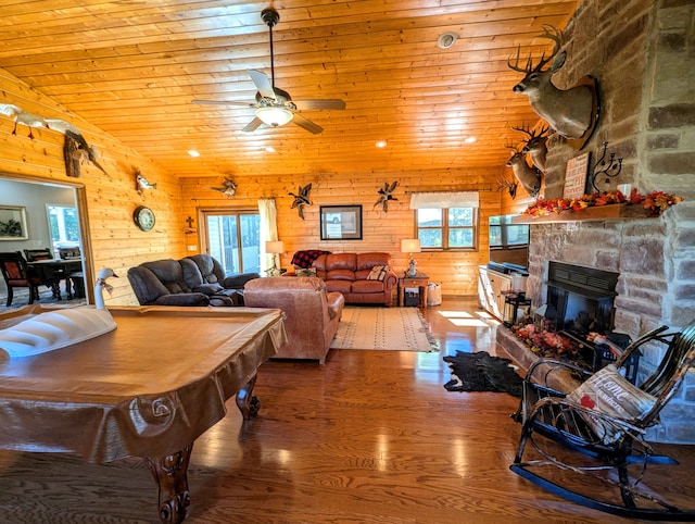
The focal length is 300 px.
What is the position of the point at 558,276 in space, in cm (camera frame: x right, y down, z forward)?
(220, 15, 317)

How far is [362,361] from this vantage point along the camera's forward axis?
335 centimetres

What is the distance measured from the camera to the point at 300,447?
6.61 ft

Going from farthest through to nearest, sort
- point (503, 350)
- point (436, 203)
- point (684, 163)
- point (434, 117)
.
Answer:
point (436, 203), point (434, 117), point (503, 350), point (684, 163)

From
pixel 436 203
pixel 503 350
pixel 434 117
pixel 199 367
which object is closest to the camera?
pixel 199 367

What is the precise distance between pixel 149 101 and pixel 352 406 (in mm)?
4869

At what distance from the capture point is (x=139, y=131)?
16.8ft

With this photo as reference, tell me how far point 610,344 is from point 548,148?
2.21 m

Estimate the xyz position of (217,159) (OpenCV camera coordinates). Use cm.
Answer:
(-261, -207, 612)

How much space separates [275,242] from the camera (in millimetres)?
6562

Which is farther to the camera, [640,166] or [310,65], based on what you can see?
[310,65]

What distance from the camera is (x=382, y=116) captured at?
14.8ft

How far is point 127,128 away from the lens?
5.05 m

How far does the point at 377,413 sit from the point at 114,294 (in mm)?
5328

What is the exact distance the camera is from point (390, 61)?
137 inches

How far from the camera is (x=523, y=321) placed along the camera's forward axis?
140 inches

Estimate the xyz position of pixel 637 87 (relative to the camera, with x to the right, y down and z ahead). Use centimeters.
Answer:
(198, -119, 207)

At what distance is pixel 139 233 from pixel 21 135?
2.29 m

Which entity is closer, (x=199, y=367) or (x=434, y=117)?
(x=199, y=367)

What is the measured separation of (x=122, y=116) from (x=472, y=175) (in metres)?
6.30

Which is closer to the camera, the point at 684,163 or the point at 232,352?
the point at 232,352

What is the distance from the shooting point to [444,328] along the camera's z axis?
4.41 meters

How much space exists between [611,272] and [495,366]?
135 cm
